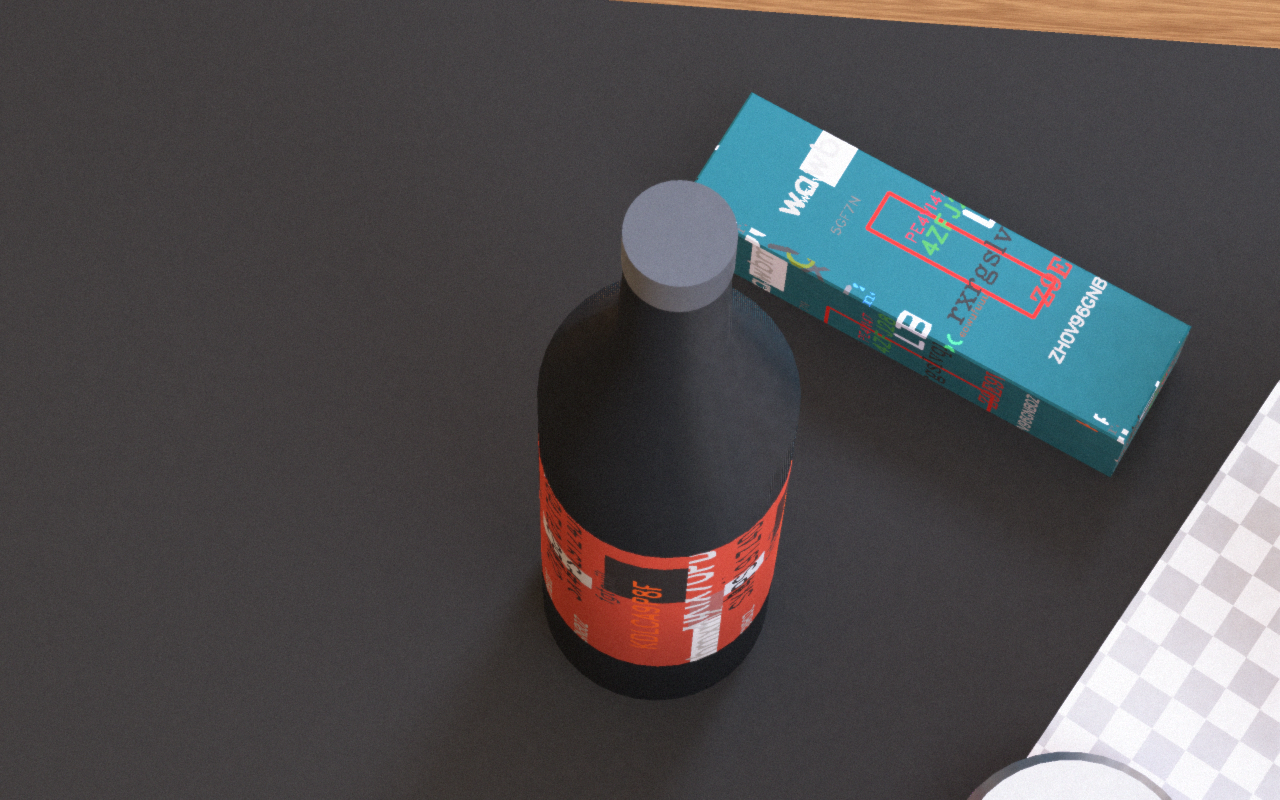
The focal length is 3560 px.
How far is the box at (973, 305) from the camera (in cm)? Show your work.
Real size ≈ 17.2 cm
Opposite edges: (707, 161), (1152, 402)
Size in the image = √((1152 - 707)² + (402 - 161)²) = 506 px
Depth = focal length · real size / size in the image = 3560 · 17.2 / 506 = 121.0 cm
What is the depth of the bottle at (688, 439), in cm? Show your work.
Real size ≈ 7.4 cm
Opposite edges: (538, 443), (795, 437)
Size in the image = √((795 - 538)² + (443 - 437)²) = 257 px
Depth = focal length · real size / size in the image = 3560 · 7.4 / 257 = 102.5 cm
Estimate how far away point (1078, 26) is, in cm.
216.7
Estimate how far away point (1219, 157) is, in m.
1.259
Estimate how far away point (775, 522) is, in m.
1.077
